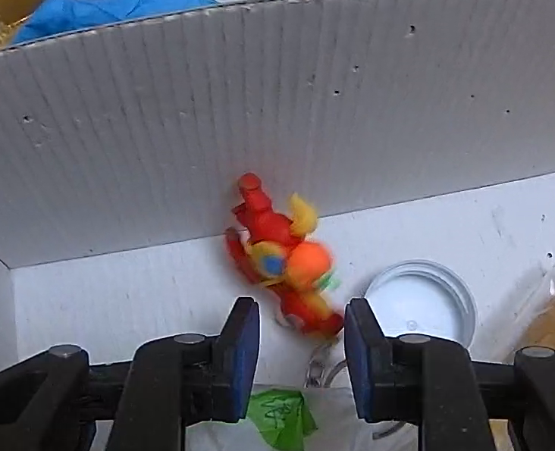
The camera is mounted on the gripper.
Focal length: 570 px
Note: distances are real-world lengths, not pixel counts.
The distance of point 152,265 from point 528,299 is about 137 mm.
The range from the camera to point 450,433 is 71 mm.
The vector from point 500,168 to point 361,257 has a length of 63 mm.
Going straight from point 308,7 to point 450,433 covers 89 mm.
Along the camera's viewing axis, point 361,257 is 203 mm out.
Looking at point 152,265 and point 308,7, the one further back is point 152,265.
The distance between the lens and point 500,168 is 203 mm.
